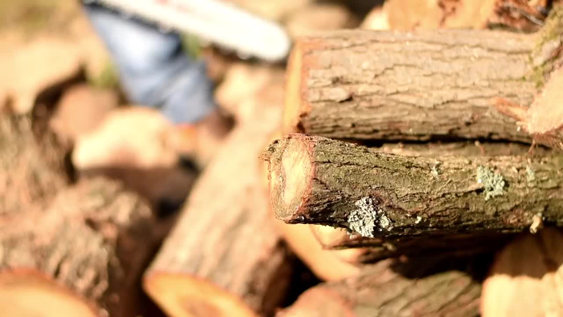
Depth to the cut log end at pixel x=290, y=175, please. (in centimeters) approx. 97.0 cm
Say the depth of the green lichen patch at pixel x=367, y=218. (in centimeters) approx. 96.8 cm
how much deeper in the frame is pixel x=453, y=46 than pixel x=404, y=206
(in centimeters) approx. 17.4 cm
Camera distance of pixel x=500, y=4? (in centimeters) approx. 119.1 cm
What distance separates pixel x=482, y=178 from the camera? (in centimeters) approx. 104.0 cm
Estimate how far the cut log end at pixel x=290, y=175 lies from the green lichen patch at pixel x=367, y=218 in the physical scene. (in centimeters) approx. 10.7 cm
